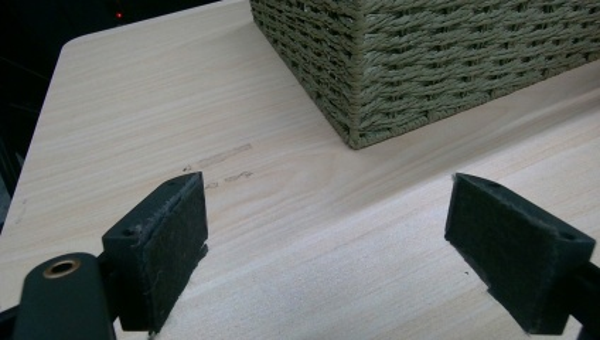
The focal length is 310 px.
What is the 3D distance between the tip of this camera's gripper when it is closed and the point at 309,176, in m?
0.090

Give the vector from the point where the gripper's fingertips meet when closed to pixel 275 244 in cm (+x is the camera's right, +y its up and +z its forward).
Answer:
(-2.4, -3.4, 5.9)

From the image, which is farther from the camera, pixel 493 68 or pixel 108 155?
pixel 108 155

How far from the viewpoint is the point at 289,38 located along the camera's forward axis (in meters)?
0.265

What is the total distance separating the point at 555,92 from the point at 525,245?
0.742ft

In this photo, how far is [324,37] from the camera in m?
0.196

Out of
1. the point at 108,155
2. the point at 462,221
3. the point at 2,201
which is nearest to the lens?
the point at 462,221

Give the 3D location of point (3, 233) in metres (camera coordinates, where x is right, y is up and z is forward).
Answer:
(-0.193, -0.041, 0.199)

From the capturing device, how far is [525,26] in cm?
19.9

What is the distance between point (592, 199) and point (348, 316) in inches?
5.99

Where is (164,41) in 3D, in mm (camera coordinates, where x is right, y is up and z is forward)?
(-162, 154, 366)

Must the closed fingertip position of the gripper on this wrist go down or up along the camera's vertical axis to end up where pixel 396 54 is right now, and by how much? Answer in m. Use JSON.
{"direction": "up", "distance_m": 0.074}

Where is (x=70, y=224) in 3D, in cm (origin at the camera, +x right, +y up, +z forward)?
(-14.9, -3.5, 19.8)

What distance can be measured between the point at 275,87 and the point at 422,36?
0.138m

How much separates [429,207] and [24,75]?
52.59 inches

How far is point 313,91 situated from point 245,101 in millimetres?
62

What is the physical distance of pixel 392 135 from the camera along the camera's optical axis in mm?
215

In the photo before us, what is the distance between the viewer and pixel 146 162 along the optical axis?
229 millimetres

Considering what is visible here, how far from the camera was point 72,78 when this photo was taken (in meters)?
0.329

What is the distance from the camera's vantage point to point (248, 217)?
18.7 cm

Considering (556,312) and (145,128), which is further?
(145,128)

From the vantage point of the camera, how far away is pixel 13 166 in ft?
3.066

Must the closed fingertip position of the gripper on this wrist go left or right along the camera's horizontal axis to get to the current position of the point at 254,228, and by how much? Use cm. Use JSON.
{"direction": "left", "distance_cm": 3.7}

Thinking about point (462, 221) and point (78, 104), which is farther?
point (78, 104)

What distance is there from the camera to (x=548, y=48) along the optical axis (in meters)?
0.219

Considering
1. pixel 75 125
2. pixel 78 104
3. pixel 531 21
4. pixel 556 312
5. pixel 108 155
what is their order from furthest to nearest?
pixel 78 104, pixel 75 125, pixel 108 155, pixel 531 21, pixel 556 312

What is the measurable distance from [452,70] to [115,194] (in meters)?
0.241
